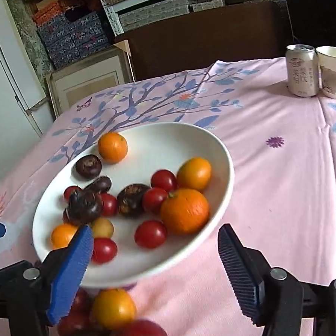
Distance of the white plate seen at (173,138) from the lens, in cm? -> 33.5 centimeters.
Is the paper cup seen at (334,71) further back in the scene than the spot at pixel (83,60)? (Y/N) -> N.
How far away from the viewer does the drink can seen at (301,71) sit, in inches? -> 13.2 inches.
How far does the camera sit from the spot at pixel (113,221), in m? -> 0.265 meters.
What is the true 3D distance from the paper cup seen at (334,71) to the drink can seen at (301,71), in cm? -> 6.3 centimeters.
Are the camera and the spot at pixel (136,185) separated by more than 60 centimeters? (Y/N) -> N.
